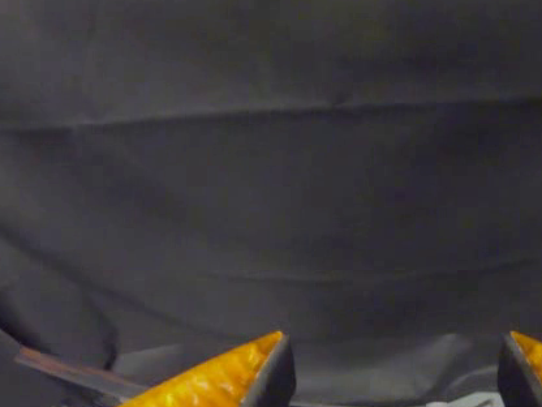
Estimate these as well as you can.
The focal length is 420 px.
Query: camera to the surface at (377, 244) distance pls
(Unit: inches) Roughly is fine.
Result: 20
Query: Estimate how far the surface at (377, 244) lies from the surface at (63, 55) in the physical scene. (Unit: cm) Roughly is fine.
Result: 46
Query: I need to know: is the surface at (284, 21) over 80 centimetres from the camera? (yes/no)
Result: no
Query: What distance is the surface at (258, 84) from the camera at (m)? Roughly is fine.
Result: 0.38
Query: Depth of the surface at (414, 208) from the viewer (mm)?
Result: 460
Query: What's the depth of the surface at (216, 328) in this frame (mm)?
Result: 761
